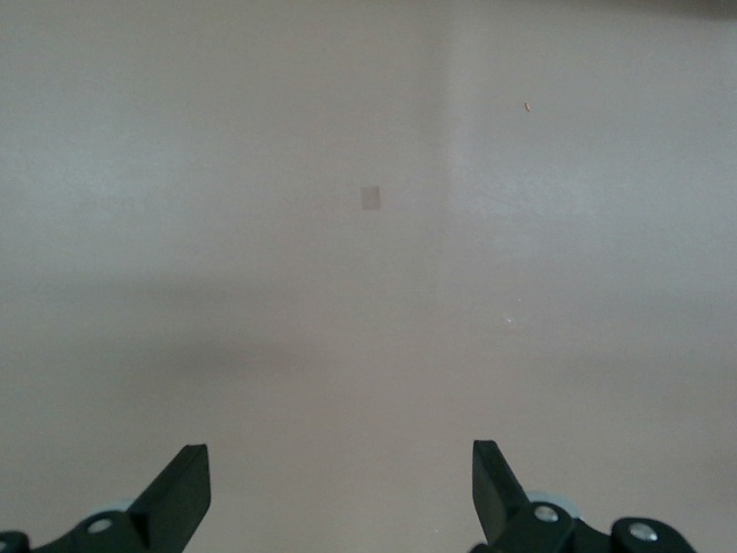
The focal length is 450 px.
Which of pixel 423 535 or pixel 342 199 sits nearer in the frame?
pixel 342 199

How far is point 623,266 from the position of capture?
58.7 cm

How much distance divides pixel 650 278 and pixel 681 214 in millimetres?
91

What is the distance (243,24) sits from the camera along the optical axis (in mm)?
533

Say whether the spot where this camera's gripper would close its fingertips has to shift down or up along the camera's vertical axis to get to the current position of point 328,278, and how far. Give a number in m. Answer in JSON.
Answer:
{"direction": "up", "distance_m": 0.066}

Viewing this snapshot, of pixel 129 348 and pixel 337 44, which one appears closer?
pixel 337 44

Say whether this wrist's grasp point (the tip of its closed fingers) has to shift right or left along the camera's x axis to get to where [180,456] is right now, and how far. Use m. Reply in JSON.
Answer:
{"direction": "left", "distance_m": 0.052}

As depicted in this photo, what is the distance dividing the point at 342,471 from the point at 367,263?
29.2cm

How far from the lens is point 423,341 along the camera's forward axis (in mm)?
594

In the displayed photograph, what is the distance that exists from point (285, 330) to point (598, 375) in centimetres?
42.9

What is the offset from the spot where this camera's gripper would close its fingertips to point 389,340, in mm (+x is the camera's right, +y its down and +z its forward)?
(34, 16, 428)

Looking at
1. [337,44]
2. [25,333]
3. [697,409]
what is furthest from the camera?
[697,409]

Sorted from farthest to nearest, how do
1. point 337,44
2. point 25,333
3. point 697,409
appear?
point 697,409 > point 25,333 > point 337,44

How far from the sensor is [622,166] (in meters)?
0.569

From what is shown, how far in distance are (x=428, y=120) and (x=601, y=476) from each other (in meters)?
0.546

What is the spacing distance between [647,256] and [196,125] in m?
0.605

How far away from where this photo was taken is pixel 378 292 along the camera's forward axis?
583 mm

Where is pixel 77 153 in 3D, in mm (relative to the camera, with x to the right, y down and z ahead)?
(-365, -158, 548)

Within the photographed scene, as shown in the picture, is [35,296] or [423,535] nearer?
[35,296]

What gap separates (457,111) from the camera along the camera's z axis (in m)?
0.554

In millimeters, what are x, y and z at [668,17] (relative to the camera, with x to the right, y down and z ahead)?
(365, -325, 546)

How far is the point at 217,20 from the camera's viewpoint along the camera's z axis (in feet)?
1.744

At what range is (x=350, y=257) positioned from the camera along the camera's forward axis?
0.576 metres

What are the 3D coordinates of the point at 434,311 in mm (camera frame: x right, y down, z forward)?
(82, 40, 589)

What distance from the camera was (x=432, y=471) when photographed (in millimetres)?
620

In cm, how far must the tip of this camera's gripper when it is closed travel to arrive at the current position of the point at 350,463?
49.0

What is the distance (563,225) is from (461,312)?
0.572 feet
